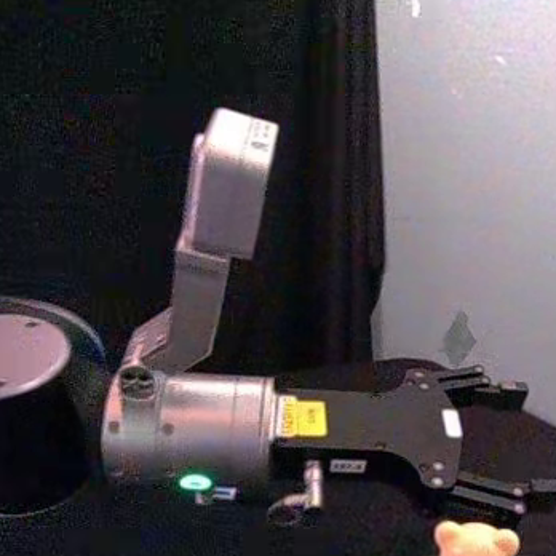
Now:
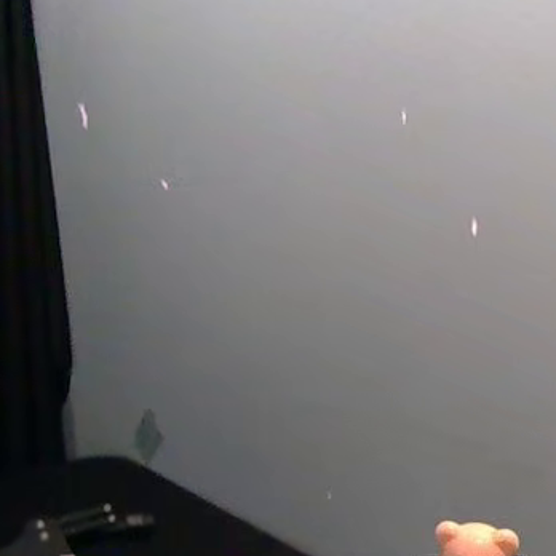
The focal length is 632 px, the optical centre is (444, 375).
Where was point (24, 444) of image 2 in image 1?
[341, 344]
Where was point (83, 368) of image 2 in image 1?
[396, 271]
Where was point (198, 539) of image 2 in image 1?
[519, 442]
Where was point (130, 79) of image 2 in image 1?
out of view
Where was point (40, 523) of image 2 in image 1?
[419, 373]
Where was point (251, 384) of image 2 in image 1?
out of view
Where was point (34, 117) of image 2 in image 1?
[368, 16]
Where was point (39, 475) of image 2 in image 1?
[359, 368]
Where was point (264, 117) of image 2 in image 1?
out of view
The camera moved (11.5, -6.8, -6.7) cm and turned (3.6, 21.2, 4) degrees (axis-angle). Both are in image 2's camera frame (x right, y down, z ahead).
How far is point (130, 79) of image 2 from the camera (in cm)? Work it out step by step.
Match in image 1: out of view, so can't triangulate
Depth: about 73.9 cm
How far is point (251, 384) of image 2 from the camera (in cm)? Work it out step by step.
Match in image 1: out of view, so can't triangulate
Depth: about 69.4 cm
